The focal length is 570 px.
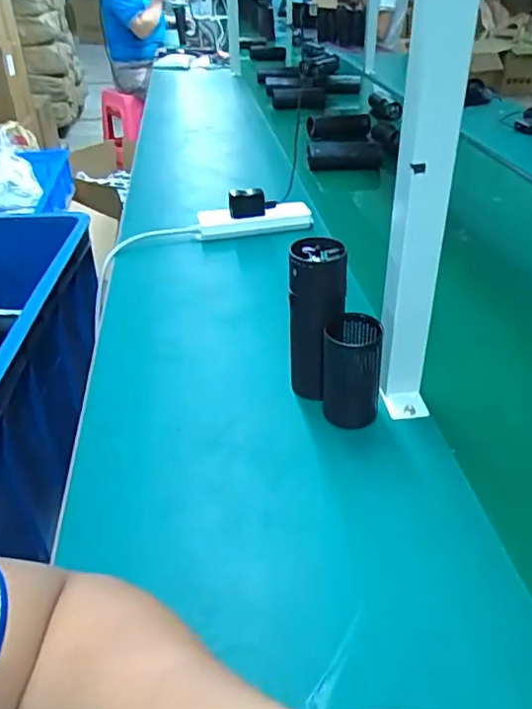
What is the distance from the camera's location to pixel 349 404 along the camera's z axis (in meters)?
0.55

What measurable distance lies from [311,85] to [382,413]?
1574 millimetres

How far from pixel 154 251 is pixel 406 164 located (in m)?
0.53

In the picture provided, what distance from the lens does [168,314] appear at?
754mm

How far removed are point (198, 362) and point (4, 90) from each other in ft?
6.99

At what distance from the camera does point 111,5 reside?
2.47m

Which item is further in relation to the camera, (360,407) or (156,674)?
(360,407)

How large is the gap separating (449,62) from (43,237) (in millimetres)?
776

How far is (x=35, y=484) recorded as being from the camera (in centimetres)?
75.0

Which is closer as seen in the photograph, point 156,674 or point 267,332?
point 156,674

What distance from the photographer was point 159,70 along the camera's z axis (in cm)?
223.7

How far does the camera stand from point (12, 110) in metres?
2.32

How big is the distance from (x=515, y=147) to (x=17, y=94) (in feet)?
6.46

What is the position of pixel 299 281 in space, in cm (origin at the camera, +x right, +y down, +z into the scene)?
(3.2, -6.8, 52.9)

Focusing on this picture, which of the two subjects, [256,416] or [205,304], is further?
[205,304]

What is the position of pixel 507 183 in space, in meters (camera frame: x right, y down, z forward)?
(0.483, -0.341, 1.089)

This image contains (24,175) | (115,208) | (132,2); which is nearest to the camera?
(24,175)

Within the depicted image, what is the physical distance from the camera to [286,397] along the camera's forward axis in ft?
2.01

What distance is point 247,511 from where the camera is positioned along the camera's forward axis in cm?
50.3

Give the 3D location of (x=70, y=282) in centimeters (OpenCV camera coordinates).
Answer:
(-30.5, -11.5, 92.4)

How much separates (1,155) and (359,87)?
3.927 ft

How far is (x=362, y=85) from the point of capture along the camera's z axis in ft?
6.30

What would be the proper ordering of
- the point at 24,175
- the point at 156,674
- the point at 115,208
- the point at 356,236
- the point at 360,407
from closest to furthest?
the point at 156,674 < the point at 360,407 < the point at 356,236 < the point at 24,175 < the point at 115,208
